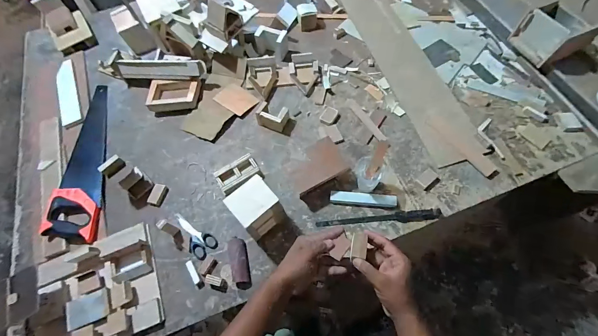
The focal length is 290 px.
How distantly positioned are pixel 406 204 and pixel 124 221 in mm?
749

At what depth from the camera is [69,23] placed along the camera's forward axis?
1029mm

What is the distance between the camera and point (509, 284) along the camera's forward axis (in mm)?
1358

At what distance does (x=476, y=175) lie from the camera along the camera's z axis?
0.750 metres

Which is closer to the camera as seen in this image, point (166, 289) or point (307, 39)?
point (166, 289)

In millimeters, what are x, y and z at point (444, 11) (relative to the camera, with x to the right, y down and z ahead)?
(532, -574, 1047)

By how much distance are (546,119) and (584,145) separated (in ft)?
0.372

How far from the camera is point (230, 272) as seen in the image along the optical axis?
2.216 feet

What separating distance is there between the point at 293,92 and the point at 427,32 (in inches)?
20.99

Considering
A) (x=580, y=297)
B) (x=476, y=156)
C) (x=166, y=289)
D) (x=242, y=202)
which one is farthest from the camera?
(x=580, y=297)

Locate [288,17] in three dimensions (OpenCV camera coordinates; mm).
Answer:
(-37, -543, 1032)

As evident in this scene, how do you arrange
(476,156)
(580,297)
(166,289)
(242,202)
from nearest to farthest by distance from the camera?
(242,202) < (166,289) < (476,156) < (580,297)

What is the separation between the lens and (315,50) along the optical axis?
977mm

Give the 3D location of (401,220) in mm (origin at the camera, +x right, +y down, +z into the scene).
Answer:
(254, 130, 707)

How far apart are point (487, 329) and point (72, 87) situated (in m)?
1.921

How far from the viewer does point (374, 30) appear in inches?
38.99

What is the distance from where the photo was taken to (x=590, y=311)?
128.1 cm

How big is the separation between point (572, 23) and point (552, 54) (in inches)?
4.74

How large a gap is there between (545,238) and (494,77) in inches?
38.11

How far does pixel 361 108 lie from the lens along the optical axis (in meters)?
0.874

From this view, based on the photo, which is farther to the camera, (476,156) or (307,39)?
(307,39)

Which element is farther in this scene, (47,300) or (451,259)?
(451,259)

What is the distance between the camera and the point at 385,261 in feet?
1.716
